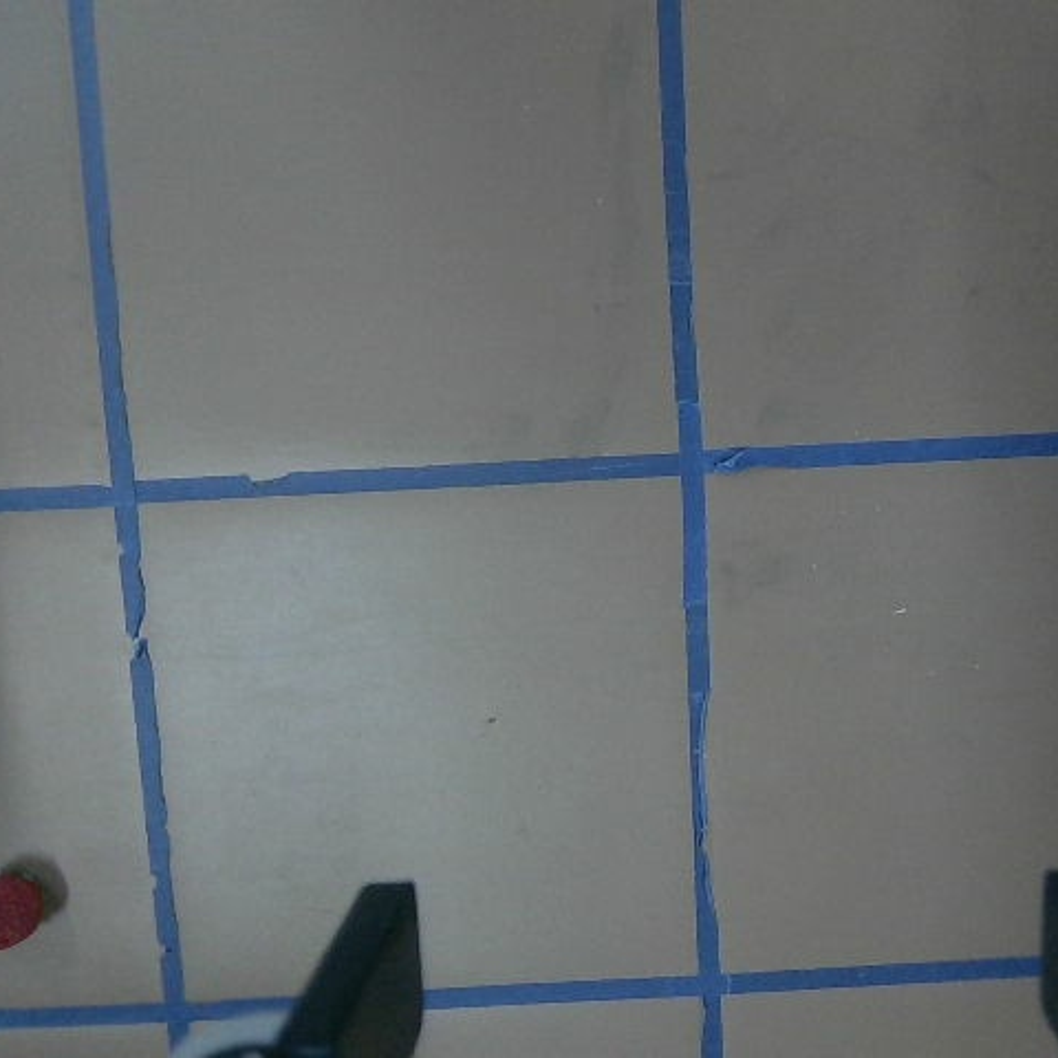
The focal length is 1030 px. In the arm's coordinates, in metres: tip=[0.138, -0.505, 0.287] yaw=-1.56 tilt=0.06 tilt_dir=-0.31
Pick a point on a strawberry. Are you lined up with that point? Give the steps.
Strawberry: at (5, 909)
Where the gripper would land: (669, 635)
Gap right in the picture ≈ -0.289 m
Gap up in the picture ≈ -0.110 m
Picture right, in the arm's axes = (cos(yaw), sin(yaw)) = (cos(-1.56), sin(-1.56)) = (0.011, -1.000)
Picture up, in the arm's axes = (-sin(yaw), cos(yaw)) = (1.000, 0.011)
Move = gap right × picture right + gap up × picture up = -0.289 × (0.011, -1.000) + (-0.110) × (1.000, 0.011) = (-0.113, 0.288) m
New position = tip + move = (0.138, -0.505) + (-0.113, 0.288) = (0.025, -0.217) m
Length of the move = √((-0.113)² + 0.288²) = 0.309 m
Lined up (within 0.02 m)? 0.309 ≥ 0.02, so no
